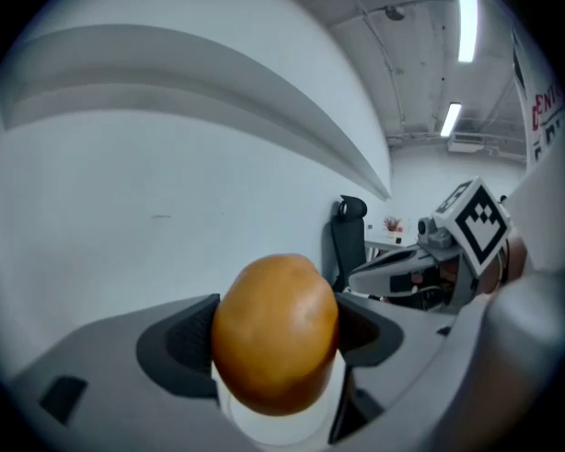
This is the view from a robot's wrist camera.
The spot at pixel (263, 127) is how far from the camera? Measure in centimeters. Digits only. 47.4
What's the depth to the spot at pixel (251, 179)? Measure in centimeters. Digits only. 46.6
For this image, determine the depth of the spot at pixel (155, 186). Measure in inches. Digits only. 10.4
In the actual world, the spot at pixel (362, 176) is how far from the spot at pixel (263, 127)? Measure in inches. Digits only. 58.2
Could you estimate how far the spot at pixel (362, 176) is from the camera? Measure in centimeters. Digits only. 150.7
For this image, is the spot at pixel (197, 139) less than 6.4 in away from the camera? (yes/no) No
